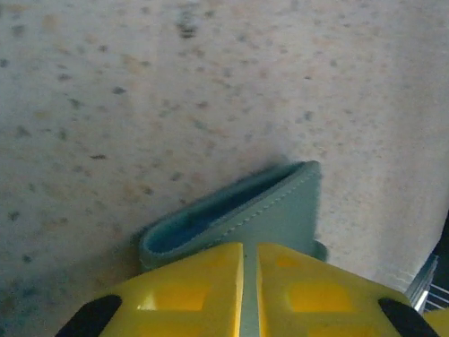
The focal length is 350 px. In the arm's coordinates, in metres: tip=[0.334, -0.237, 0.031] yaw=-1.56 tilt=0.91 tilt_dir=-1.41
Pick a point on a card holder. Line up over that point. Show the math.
Card holder: at (254, 210)
Going straight down, the gripper lands at: (204, 235)
Gap right in the picture ≈ 0.009 m
Gap up in the picture ≈ 0.009 m
Picture right, in the arm's axes = (cos(yaw), sin(yaw)) = (cos(-1.56), sin(-1.56)) = (0.011, -1.000)
Picture up, in the arm's axes = (-sin(yaw), cos(yaw)) = (1.000, 0.011)
Move = gap right · picture right + gap up · picture up = 0.009 · (0.011, -1.000) + 0.009 · (1.000, 0.011) = (0.009, -0.009) m
Target = tip + move = (0.334, -0.237) + (0.009, -0.009) = (0.343, -0.246) m
Distance to move = √(0.009² + (-0.009)²) = 0.013 m
Already lined up (within 0.02 m)? 0.013 < 0.02, so yes
